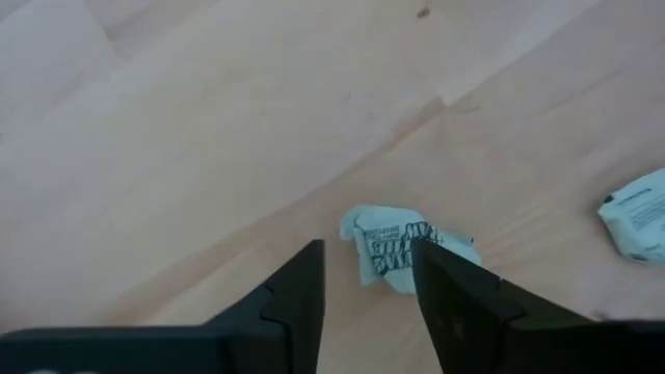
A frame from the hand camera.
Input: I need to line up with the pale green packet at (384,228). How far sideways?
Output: Right by 0.8 centimetres.
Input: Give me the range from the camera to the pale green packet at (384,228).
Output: 12.3 centimetres.
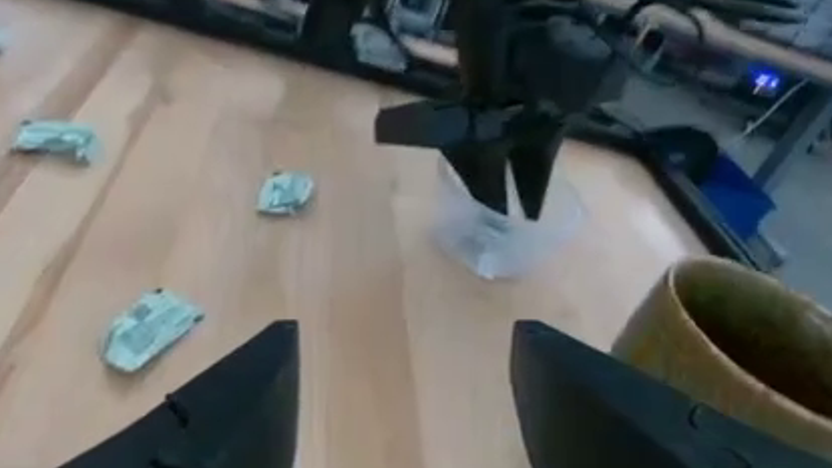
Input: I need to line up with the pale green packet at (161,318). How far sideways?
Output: Left by 9.8 centimetres.
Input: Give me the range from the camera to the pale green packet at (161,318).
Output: 31.8 centimetres.
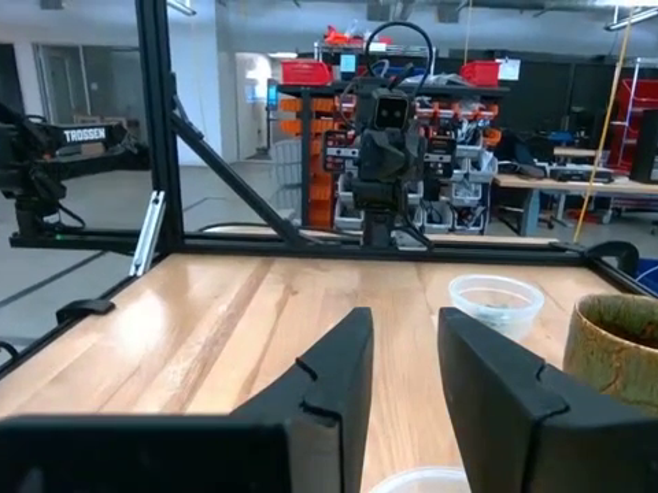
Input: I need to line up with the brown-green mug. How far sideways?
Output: Right by 16.8 centimetres.
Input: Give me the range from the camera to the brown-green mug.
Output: 27.0 centimetres.
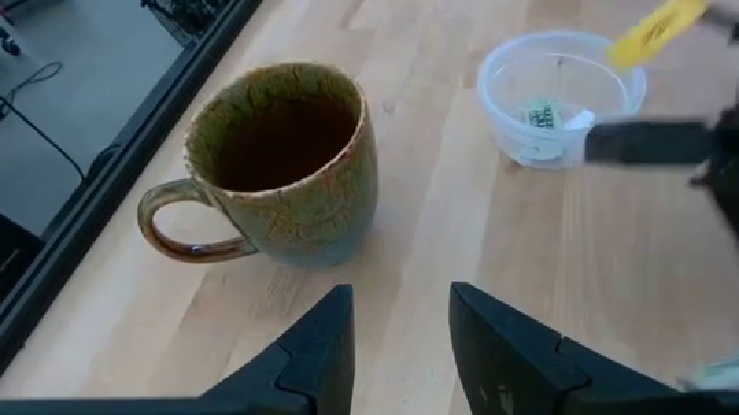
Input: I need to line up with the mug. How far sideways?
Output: Left by 6.1 centimetres.
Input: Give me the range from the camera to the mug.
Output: 29.6 centimetres.
